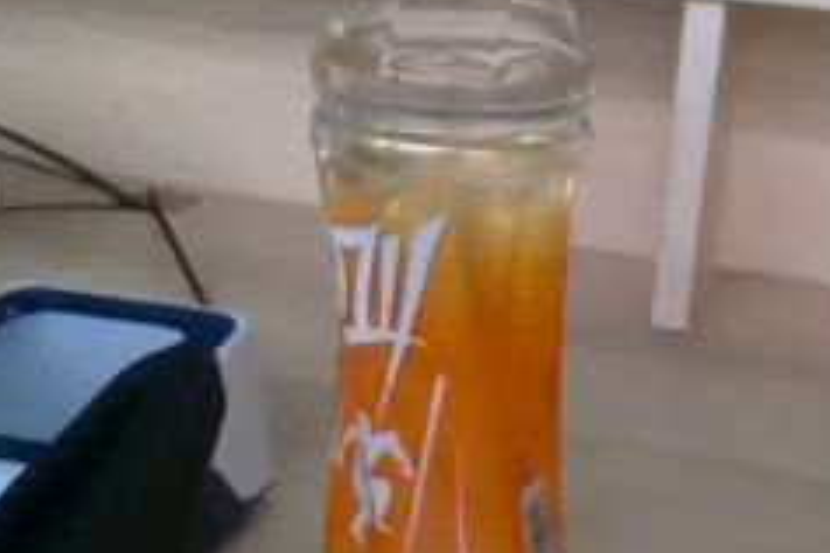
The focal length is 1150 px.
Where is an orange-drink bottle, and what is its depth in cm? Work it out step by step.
Pixel: (429, 348)
Opposite edges: (327, 224), (572, 224)
Size in the image = 572 − 327 = 245 px
Real size ≈ 5.9 cm
Distance = focal length × real size ÷ size in the image = 1150 × 5.9 ÷ 245 = 27.7 cm
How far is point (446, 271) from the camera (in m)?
0.269
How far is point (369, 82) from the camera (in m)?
0.257
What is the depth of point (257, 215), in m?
0.687
